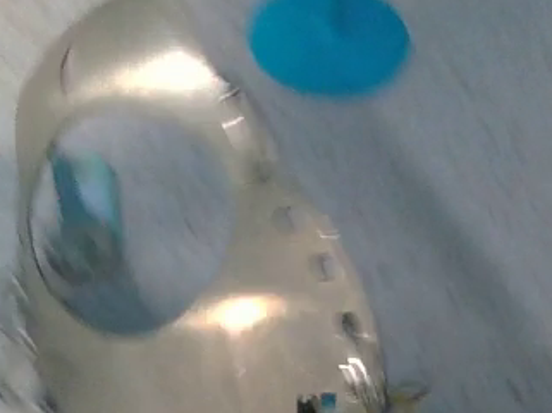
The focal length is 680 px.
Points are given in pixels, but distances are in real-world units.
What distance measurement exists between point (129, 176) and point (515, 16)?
0.661ft

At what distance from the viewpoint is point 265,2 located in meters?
0.332

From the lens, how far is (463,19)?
331mm

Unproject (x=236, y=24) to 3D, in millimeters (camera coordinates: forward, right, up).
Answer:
(325, -18, 83)

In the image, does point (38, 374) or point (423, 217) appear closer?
point (38, 374)

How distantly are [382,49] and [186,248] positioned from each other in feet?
0.437

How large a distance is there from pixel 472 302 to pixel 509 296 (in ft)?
0.050

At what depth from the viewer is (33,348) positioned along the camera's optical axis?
23.2cm

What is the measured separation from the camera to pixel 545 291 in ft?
0.811

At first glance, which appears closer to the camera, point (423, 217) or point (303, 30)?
point (423, 217)

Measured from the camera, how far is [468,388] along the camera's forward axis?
22.5cm

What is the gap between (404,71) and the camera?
12.24 inches

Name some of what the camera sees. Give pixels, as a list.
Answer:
- keyring [202, 386]

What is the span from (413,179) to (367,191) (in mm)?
21

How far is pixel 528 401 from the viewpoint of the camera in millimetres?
222

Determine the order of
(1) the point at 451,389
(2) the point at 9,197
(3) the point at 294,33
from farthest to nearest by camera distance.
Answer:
1. (3) the point at 294,33
2. (2) the point at 9,197
3. (1) the point at 451,389

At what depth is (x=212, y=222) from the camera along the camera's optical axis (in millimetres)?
262

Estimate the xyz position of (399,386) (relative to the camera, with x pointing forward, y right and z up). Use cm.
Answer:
(22.6, 4.3, -6.2)
